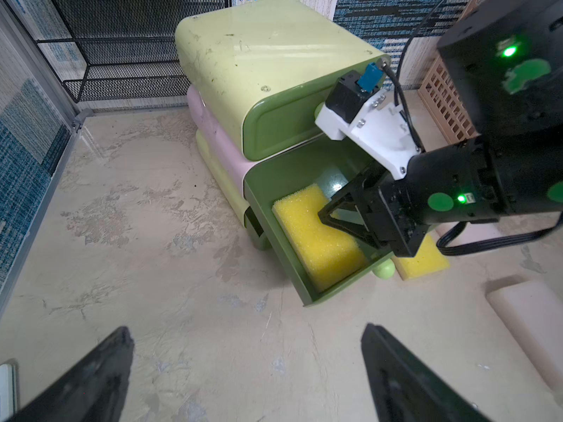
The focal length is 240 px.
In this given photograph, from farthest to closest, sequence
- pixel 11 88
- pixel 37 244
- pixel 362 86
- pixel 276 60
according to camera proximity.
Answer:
1. pixel 11 88
2. pixel 37 244
3. pixel 276 60
4. pixel 362 86

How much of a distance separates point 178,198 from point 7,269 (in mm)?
310

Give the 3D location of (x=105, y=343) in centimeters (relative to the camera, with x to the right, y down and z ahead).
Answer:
(-6.2, 4.4, 7.7)

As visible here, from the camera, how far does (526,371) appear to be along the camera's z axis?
0.34m

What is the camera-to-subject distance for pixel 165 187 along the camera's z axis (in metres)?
0.43

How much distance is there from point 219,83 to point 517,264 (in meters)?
0.50

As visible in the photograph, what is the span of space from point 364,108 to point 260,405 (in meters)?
0.31

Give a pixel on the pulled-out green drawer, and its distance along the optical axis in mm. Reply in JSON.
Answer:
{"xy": [338, 287], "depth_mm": 244}

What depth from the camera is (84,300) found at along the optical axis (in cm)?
30.9

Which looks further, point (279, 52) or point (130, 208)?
point (130, 208)

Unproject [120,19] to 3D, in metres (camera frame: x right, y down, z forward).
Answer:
(-0.325, -0.362, 0.429)

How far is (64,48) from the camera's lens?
0.44 metres

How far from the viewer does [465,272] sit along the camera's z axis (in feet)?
1.32

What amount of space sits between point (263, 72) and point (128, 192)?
1.111 ft

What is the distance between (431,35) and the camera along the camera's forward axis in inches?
23.36

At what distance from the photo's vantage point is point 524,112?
13.7 centimetres

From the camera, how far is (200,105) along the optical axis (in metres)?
0.33

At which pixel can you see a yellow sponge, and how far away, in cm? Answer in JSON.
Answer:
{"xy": [308, 237], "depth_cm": 29.2}

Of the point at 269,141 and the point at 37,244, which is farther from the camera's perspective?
the point at 37,244
